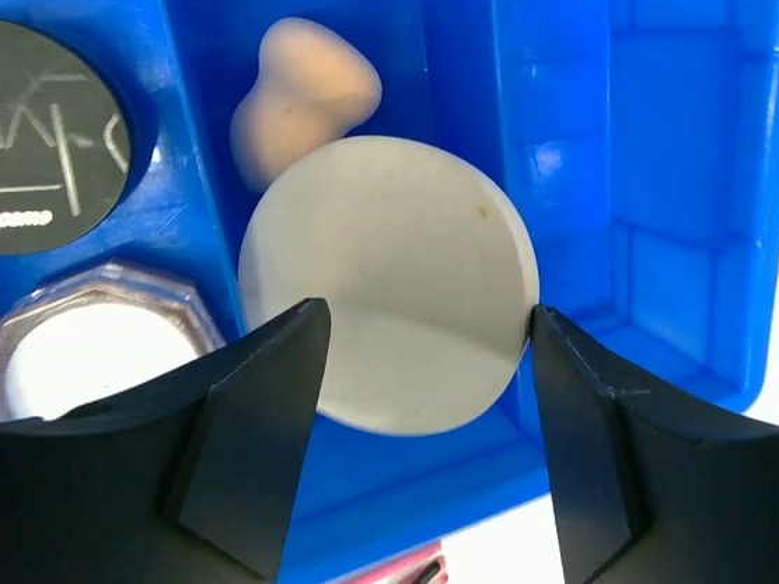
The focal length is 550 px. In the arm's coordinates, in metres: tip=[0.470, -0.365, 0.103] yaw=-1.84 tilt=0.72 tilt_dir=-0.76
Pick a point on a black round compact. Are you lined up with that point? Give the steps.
Black round compact: pixel (49, 136)
Spot straight below the gripper: (422, 310)
Offset right in the image ≈ -0.090 m
Offset up in the image ≈ 0.047 m
Image right, in the arm's axes = (cos(yaw), sin(yaw)) = (cos(-1.84), sin(-1.84)) = (-0.266, -0.964)
Image up, in the arm's axes = (-sin(yaw), cos(yaw)) = (0.964, -0.266)
Move = offset right * image right + offset up * image up = -0.090 * (-0.266, -0.964) + 0.047 * (0.964, -0.266) = (0.069, 0.074) m
Target = tip + move = (0.470, -0.365) + (0.069, 0.074) = (0.539, -0.291) m
Length of the move = sqrt(0.069^2 + 0.074^2) = 0.101 m
Lined up (within 0.02 m)? 0.101 >= 0.02, so no
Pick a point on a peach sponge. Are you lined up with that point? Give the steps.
Peach sponge: pixel (301, 101)
Spot straight below the gripper: (422, 310)
Offset right in the image ≈ -0.025 m
Offset up in the image ≈ 0.055 m
Image right, in the arm's axes = (cos(yaw), sin(yaw)) = (cos(-1.84), sin(-1.84)) = (-0.266, -0.964)
Image up, in the arm's axes = (-sin(yaw), cos(yaw)) = (0.964, -0.266)
Move = offset right * image right + offset up * image up = -0.025 * (-0.266, -0.964) + 0.055 * (0.964, -0.266) = (0.060, 0.009) m
Target = tip + move = (0.470, -0.365) + (0.060, 0.009) = (0.530, -0.356) m
Length of the move = sqrt(0.060^2 + 0.009^2) = 0.061 m
Lined up (within 0.02 m)? 0.061 >= 0.02, so no
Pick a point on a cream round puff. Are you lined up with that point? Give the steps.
Cream round puff: pixel (385, 248)
Spot straight below the gripper: (422, 310)
Offset right in the image ≈ -0.009 m
Offset up in the image ≈ 0.017 m
Image right, in the arm's axes = (cos(yaw), sin(yaw)) = (cos(-1.84), sin(-1.84)) = (-0.266, -0.964)
Image up, in the arm's axes = (-sin(yaw), cos(yaw)) = (0.964, -0.266)
Move = offset right * image right + offset up * image up = -0.009 * (-0.266, -0.964) + 0.017 * (0.964, -0.266) = (0.019, 0.004) m
Target = tip + move = (0.470, -0.365) + (0.019, 0.004) = (0.489, -0.361) m
Length of the move = sqrt(0.019^2 + 0.004^2) = 0.019 m
Lined up (within 0.02 m)? 0.019 < 0.02, so yes
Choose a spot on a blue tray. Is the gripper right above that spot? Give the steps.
Blue tray: pixel (673, 192)
Spot straight below the gripper: (422, 310)
Offset right in the image ≈ 0.115 m
Offset up in the image ≈ 0.022 m
Image right, in the arm's axes = (cos(yaw), sin(yaw)) = (cos(-1.84), sin(-1.84)) = (-0.266, -0.964)
Image up, in the arm's axes = (-sin(yaw), cos(yaw)) = (0.964, -0.266)
Move = offset right * image right + offset up * image up = 0.115 * (-0.266, -0.964) + 0.022 * (0.964, -0.266) = (-0.009, -0.117) m
Target = tip + move = (0.470, -0.365) + (-0.009, -0.117) = (0.461, -0.482) m
Length of the move = sqrt((-0.009)^2 + (-0.117)^2) = 0.117 m
Lined up (within 0.02 m)? 0.117 >= 0.02, so no
